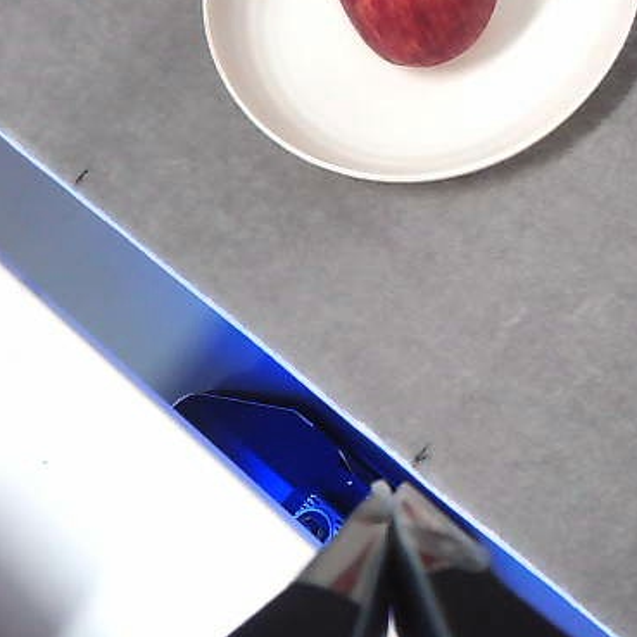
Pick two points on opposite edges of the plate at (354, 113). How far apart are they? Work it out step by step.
Physical size ≈ 17.9 cm
Opposite edges: (216, 65), (610, 65)
Size in pixels = 610 − 216 = 394 px
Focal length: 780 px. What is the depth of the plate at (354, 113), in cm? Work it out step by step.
Distance from the camera = focal length × physical size / size in pixels = 780 × 17.9 / 394 = 35.4 cm
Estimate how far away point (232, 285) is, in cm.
36.4
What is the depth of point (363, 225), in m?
0.361
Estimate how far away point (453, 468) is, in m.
0.334
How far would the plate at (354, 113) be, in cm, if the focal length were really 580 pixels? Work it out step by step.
Distance from the camera = focal length × physical size / size in pixels = 580 × 17.9 / 394 = 26.4 cm
